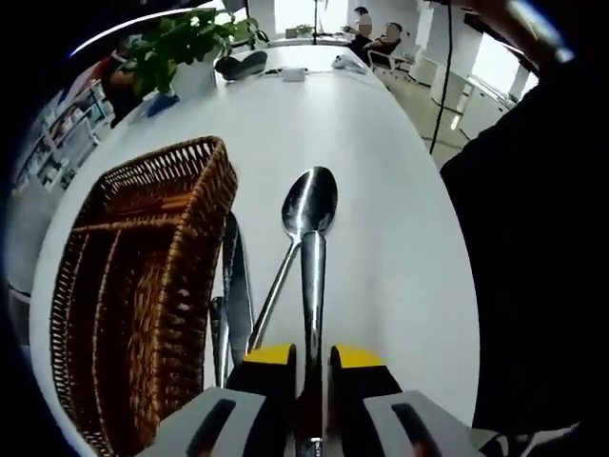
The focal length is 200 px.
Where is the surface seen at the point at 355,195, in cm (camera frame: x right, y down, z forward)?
(3.8, -4.8, 18.4)

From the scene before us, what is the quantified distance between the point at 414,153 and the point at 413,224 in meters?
0.121

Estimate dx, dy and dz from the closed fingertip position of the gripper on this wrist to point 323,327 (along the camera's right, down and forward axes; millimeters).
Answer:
(8, 7, 7)

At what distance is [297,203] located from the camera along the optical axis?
15.4cm

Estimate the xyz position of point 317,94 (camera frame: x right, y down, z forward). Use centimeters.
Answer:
(0.3, -29.2, 30.8)

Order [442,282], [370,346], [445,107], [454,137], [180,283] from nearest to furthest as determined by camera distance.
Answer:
[180,283] < [370,346] < [442,282] < [454,137] < [445,107]

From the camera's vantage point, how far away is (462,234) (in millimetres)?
168

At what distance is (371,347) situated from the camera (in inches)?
4.90

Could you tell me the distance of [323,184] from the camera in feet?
0.522

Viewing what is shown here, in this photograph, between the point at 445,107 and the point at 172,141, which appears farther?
the point at 445,107

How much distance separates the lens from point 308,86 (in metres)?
0.338

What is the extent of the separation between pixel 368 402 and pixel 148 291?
0.594ft

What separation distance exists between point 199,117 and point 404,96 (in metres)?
2.948

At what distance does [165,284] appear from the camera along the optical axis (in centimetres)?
8.8

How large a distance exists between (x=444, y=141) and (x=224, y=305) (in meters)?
2.279

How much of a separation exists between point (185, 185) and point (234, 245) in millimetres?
109

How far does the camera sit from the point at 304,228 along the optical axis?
0.499 feet

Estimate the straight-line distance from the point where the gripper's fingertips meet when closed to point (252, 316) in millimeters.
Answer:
43

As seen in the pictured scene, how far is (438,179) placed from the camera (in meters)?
0.202

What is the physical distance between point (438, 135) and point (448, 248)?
217.0 centimetres

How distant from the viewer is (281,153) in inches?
8.39

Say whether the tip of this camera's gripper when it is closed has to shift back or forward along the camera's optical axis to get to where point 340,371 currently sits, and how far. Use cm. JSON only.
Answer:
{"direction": "back", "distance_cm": 4.8}

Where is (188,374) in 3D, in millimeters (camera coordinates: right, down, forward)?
(-84, 85, 93)

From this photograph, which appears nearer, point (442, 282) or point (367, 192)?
point (442, 282)

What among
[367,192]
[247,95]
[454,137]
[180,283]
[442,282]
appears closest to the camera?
[180,283]

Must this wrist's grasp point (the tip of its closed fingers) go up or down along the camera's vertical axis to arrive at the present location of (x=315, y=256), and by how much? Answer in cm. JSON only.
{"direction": "up", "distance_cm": 4.3}

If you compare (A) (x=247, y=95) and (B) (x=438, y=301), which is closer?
(B) (x=438, y=301)
